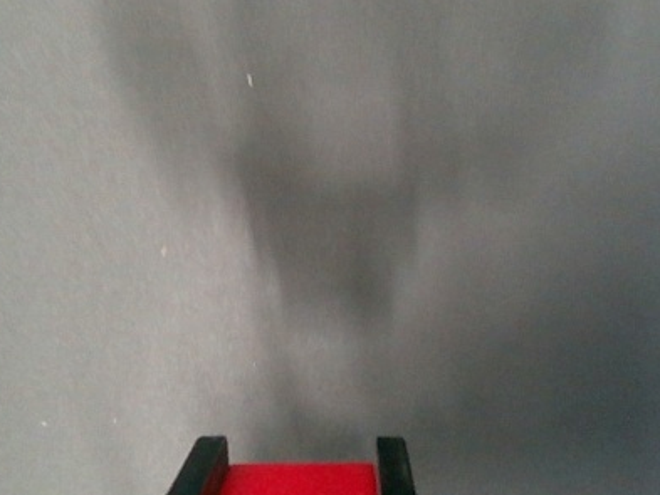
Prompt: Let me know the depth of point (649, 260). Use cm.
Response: 22.1 cm

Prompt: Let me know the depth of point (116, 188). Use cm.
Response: 19.9 cm

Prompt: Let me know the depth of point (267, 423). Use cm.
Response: 23.3 cm

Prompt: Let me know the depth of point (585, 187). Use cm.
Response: 21.0 cm

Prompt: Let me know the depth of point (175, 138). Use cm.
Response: 19.5 cm

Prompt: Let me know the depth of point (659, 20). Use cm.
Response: 19.3 cm

